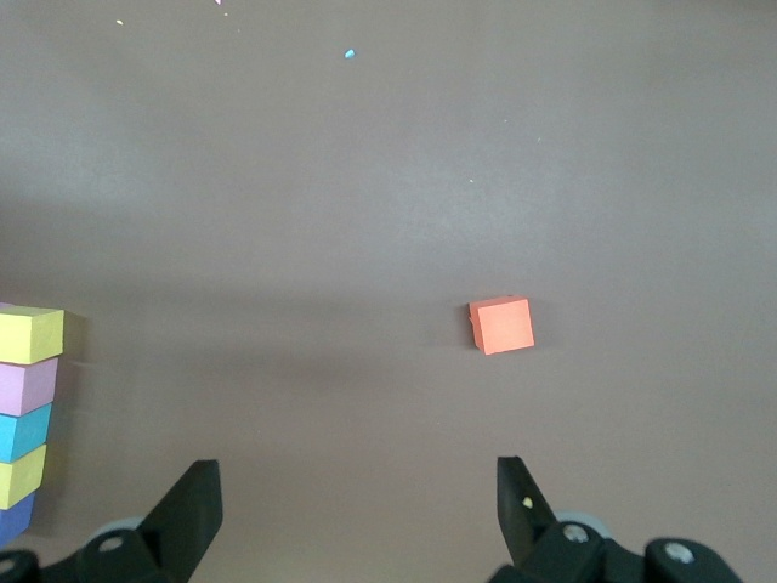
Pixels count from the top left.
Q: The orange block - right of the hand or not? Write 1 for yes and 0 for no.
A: 1
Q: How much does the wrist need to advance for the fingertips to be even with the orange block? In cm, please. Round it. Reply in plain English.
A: It's 40 cm.
